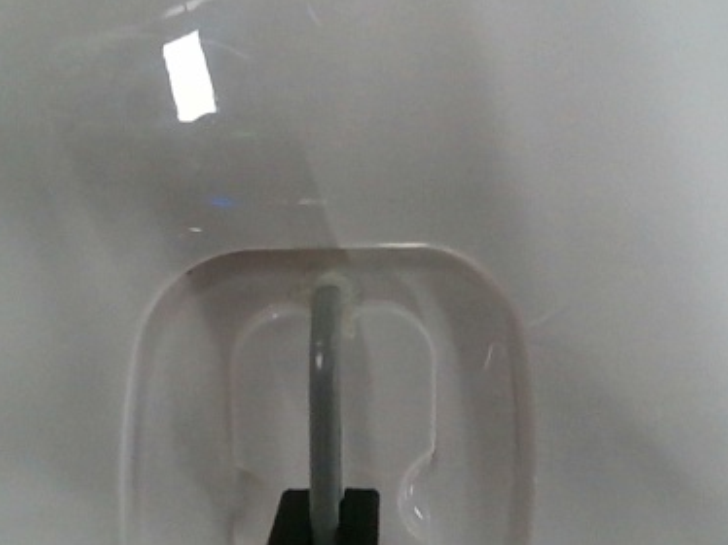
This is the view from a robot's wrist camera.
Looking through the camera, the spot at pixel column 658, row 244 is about 20 centimeters away.
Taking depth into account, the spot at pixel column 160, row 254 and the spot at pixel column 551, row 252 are 10 centimeters apart.
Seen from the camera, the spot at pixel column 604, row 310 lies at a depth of 21 centimeters.
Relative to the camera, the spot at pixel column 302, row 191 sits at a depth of 19 centimeters.
